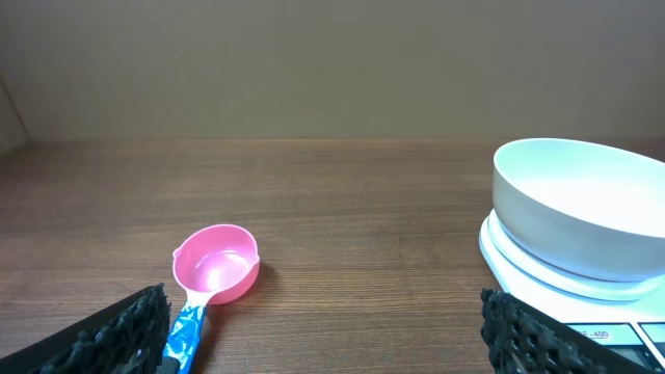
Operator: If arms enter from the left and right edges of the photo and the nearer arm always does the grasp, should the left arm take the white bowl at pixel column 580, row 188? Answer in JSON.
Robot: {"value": "no"}
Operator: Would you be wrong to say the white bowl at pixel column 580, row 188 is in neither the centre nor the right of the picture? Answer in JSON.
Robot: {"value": "yes"}
